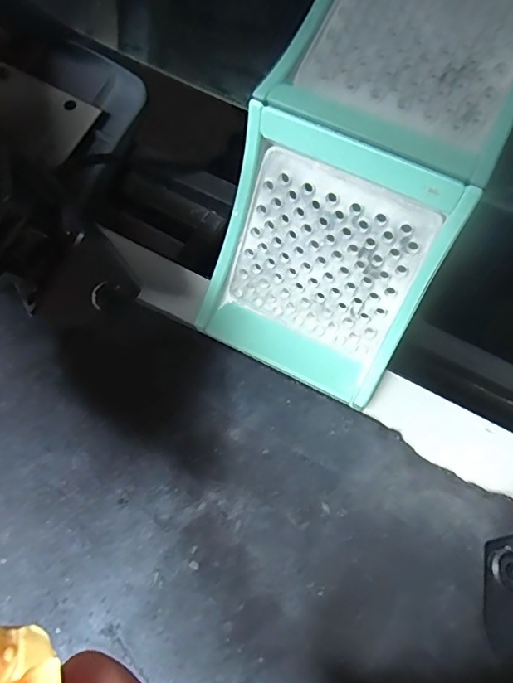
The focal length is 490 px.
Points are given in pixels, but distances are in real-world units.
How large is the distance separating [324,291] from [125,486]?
0.106 m

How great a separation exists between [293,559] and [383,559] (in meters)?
0.032

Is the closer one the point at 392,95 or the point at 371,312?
the point at 392,95

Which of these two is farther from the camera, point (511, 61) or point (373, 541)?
point (373, 541)

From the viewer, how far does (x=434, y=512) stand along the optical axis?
18.1cm

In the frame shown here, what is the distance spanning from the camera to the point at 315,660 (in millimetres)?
169

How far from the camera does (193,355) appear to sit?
0.200 metres

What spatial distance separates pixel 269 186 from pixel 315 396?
0.267 feet

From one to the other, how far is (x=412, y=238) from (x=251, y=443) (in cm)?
9.5

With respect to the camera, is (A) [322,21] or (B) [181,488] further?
(B) [181,488]

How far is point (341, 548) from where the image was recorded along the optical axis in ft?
0.585

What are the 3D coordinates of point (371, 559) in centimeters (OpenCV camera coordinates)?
(4.1, 7.8, 17.7)

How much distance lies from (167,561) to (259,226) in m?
0.127

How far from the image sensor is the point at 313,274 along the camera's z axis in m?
0.185

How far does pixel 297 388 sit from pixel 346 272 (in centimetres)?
5.0

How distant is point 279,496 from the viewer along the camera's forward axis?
0.185 metres

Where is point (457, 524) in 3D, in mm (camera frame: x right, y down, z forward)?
(73, 66, 179)

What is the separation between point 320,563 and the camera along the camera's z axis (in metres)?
0.177

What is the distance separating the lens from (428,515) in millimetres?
180

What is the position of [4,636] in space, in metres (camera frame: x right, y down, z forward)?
(-0.042, 0.049, 0.082)

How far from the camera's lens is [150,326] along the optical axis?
198mm
